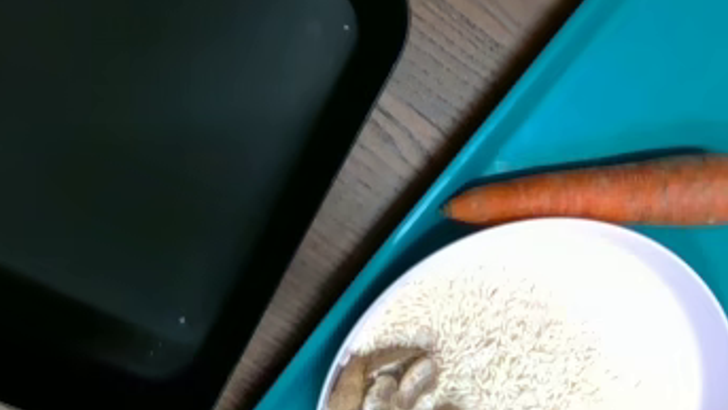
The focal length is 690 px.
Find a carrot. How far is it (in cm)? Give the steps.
Pixel: (686, 190)
Endpoints: (605, 166), (605, 219)
Span in pixels = 219 - 166 = 53 px
Actual span ~ 2.1 cm
Distance = focal length * actual span / span in pixels = 690 * 2.1 / 53 = 27.3 cm
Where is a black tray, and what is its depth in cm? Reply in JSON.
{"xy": [35, 79], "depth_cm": 23.9}
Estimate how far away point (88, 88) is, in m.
0.243
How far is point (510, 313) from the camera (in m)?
0.281
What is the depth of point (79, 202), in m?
0.252
